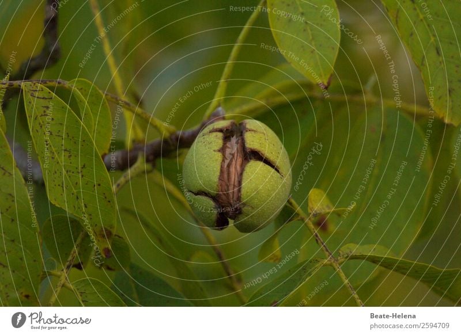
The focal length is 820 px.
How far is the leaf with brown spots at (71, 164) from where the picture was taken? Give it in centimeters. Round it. 35 cm, roughly.
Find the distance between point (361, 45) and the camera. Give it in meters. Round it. Maybe 0.44 m.
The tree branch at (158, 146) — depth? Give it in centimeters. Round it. Around 39 cm.
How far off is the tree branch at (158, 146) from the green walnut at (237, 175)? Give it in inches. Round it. About 3 in.
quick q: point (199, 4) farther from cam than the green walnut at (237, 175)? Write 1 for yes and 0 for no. 1
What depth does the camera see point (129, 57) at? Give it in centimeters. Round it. About 43 cm from the camera.
